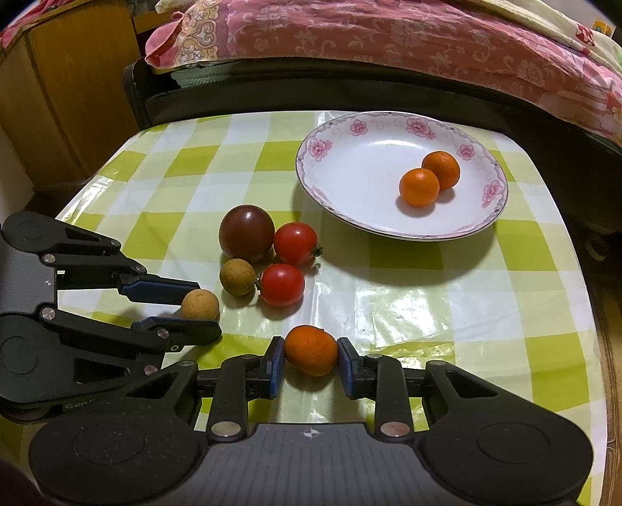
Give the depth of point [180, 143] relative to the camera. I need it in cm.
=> 31.8 centimeters
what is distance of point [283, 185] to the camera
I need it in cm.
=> 25.8 centimeters
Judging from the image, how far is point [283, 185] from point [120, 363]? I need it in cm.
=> 20.8 centimeters
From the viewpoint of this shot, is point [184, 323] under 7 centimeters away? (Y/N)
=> N
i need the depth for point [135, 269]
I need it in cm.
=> 15.0 centimeters
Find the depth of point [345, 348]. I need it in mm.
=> 126 millimeters
